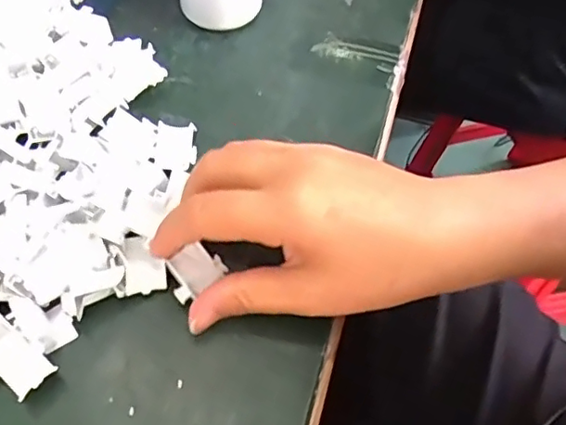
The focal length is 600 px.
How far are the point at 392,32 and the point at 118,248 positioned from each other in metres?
0.247

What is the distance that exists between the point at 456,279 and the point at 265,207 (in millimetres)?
93

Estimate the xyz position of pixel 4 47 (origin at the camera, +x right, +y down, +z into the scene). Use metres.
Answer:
(-0.171, -0.101, 0.351)

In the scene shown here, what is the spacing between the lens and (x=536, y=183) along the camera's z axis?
31.5 cm

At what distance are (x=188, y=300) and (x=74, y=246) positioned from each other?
0.065 m

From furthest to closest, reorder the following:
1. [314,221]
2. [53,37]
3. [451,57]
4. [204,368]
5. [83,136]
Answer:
[451,57] > [53,37] > [83,136] > [204,368] > [314,221]

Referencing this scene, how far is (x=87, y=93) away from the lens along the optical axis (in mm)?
356

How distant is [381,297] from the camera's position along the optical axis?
0.272 metres

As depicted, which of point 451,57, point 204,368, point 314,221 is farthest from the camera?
point 451,57

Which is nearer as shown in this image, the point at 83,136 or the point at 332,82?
the point at 83,136

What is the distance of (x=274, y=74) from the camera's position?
1.274ft

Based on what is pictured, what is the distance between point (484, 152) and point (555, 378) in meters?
0.972

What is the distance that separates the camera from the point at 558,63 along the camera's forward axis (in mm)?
703

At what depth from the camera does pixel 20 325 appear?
0.923ft

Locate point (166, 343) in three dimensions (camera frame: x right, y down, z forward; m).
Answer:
(-0.057, 0.064, 0.288)

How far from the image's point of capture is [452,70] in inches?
29.91

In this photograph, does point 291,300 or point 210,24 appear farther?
point 210,24

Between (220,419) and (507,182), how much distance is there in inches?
7.19

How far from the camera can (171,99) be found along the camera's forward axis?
37.8cm

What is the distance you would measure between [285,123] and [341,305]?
143 millimetres

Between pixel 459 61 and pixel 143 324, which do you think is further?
pixel 459 61

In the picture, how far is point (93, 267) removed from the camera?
0.291 meters

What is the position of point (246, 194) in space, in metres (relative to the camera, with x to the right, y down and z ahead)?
(-0.016, -0.008, 0.263)
